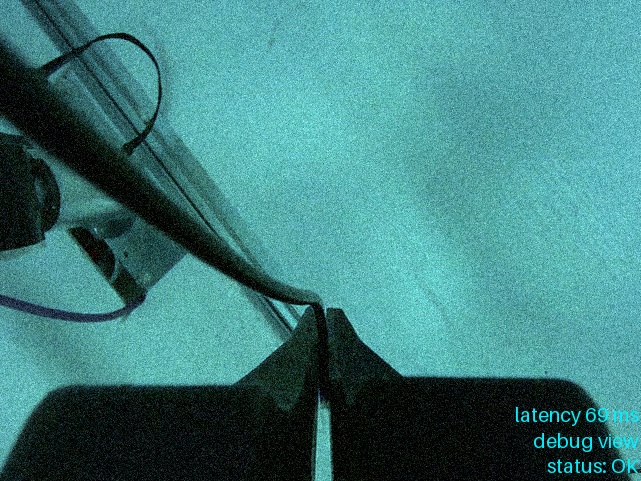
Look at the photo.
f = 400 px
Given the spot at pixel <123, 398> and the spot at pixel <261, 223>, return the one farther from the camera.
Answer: spot at pixel <261, 223>
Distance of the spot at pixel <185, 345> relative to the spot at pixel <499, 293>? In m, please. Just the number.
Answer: 0.293
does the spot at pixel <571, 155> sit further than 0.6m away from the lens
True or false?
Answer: false
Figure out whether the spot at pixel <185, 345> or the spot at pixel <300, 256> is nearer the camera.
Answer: spot at pixel <300, 256>
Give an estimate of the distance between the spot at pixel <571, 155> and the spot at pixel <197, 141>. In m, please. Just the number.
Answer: 0.289
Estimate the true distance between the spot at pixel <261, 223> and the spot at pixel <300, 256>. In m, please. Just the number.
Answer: 0.044
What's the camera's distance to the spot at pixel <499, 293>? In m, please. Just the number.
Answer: 0.298
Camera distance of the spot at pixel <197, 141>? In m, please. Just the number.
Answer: 0.341
